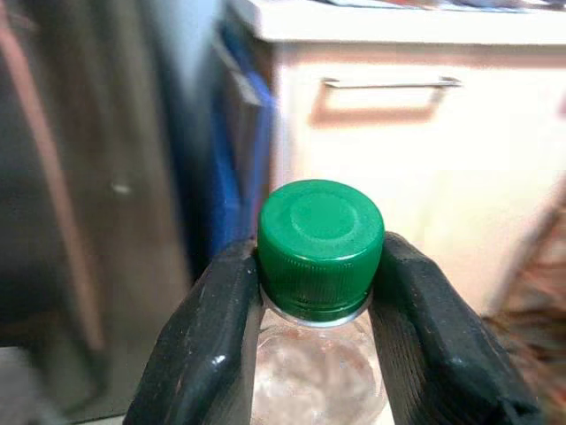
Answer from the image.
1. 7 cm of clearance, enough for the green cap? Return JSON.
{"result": true}
